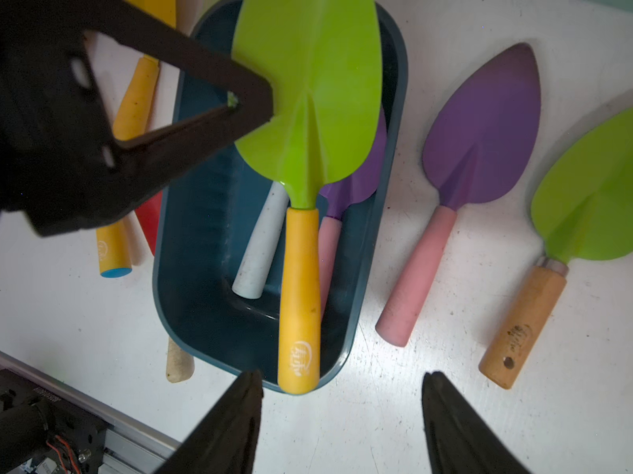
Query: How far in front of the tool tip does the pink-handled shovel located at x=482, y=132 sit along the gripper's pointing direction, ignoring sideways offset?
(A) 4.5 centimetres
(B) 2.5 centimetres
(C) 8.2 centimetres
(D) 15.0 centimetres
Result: (D) 15.0 centimetres
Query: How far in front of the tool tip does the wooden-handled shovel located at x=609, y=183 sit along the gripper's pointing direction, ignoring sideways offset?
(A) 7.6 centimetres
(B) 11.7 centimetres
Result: (B) 11.7 centimetres
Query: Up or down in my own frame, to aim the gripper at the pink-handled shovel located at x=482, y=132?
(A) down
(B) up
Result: (B) up
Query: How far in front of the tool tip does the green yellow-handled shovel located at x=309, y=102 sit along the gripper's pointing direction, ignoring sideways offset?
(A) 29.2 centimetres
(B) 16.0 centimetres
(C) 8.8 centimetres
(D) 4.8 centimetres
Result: (C) 8.8 centimetres
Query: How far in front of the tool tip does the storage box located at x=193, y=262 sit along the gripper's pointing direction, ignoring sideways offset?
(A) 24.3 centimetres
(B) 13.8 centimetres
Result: (B) 13.8 centimetres
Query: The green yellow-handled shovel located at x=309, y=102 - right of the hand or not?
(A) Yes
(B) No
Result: (B) No
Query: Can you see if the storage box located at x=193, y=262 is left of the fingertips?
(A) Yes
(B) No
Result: (A) Yes
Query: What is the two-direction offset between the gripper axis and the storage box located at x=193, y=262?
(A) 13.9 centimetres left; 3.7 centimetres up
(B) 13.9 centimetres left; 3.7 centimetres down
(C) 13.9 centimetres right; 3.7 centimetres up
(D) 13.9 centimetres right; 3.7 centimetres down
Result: (B) 13.9 centimetres left; 3.7 centimetres down
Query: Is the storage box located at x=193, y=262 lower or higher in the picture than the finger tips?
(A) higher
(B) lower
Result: (A) higher
